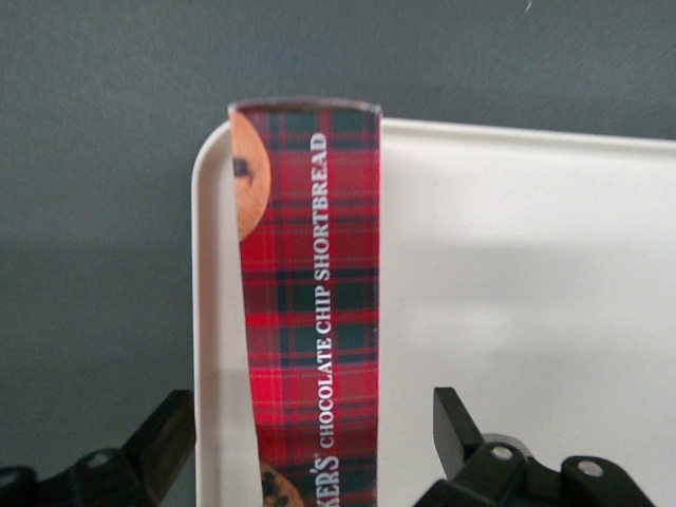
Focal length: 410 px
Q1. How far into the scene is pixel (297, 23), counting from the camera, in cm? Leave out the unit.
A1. 17.9

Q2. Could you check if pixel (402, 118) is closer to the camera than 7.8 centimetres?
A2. no

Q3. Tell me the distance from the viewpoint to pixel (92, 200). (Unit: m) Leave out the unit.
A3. 0.190

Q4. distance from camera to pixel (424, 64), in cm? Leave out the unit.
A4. 18.5

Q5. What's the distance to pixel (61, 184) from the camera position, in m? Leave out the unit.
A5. 0.187

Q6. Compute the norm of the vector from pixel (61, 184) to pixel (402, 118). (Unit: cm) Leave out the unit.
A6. 16.0

